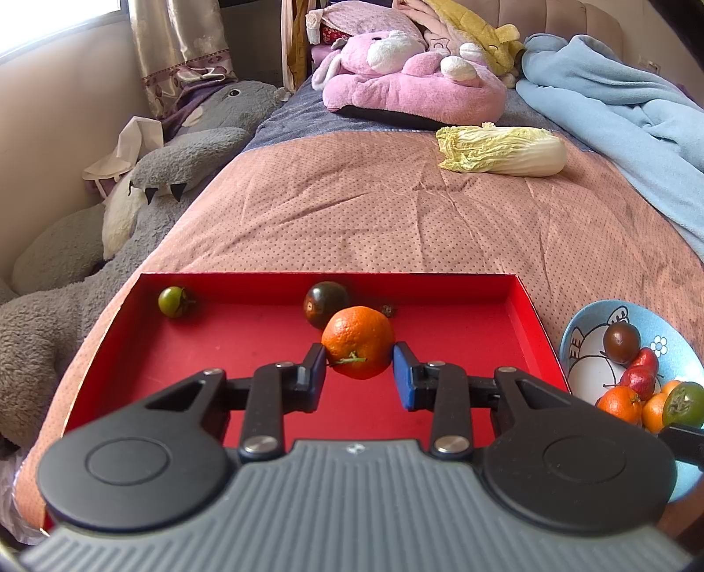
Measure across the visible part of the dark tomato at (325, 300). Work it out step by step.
Actual span ≈ 3.5 cm
Edges: (306, 317), (343, 286)
Span in the image = √((343 - 306)² + (317 - 286)²) = 48 px
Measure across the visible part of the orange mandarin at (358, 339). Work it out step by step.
Actual span ≈ 3.5 cm
Edges: (345, 376), (371, 308)
Span in the image = √((371 - 345)² + (376 - 308)²) = 73 px
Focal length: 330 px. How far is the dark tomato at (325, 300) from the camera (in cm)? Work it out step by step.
Distance = focal length × actual span / span in the image = 330 × 3.5 / 48 = 24.1 cm
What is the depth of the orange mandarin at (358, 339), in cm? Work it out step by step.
Distance = focal length × actual span / span in the image = 330 × 3.5 / 73 = 15.8 cm
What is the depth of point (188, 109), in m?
1.020
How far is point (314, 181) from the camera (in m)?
0.409
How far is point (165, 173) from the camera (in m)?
0.663
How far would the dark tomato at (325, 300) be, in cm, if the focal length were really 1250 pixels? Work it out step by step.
Distance = focal length × actual span / span in the image = 1250 × 3.5 / 48 = 91.1 cm
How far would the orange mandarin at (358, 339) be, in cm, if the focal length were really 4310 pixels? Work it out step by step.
Distance = focal length × actual span / span in the image = 4310 × 3.5 / 73 = 206.6 cm
